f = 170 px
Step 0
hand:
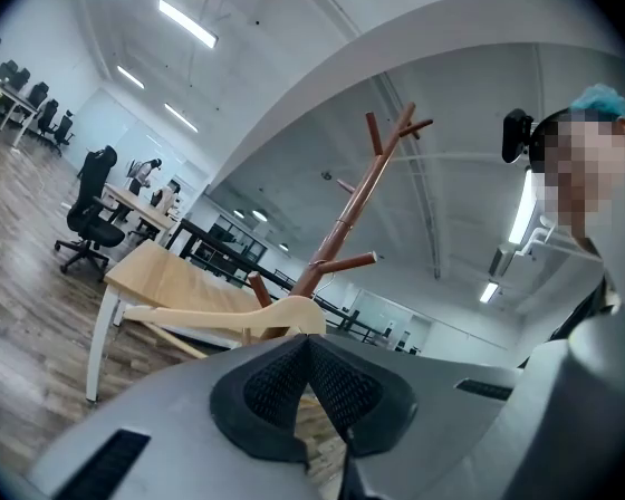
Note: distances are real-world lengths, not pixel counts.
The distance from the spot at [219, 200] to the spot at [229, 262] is 3.1 m.
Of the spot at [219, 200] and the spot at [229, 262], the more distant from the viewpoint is the spot at [229, 262].
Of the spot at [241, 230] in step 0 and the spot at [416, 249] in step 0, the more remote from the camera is the spot at [241, 230] in step 0.
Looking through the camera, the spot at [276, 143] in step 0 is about 3.1 m away.
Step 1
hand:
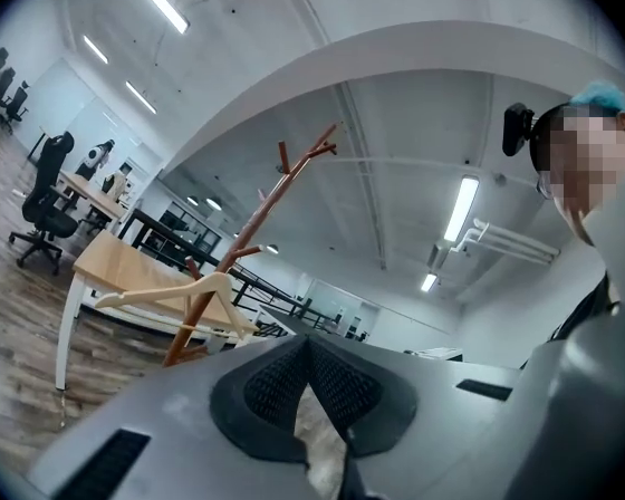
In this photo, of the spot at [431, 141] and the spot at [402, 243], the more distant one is the spot at [402, 243].
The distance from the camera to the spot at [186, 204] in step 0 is 4.3 m.
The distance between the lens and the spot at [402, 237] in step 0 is 3.8 m.
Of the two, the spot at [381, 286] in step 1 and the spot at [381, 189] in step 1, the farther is the spot at [381, 286] in step 1.
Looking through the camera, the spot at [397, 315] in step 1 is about 4.6 m away.
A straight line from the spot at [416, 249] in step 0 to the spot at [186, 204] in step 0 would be 6.6 m long.
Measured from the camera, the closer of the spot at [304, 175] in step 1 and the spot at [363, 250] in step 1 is the spot at [304, 175] in step 1.
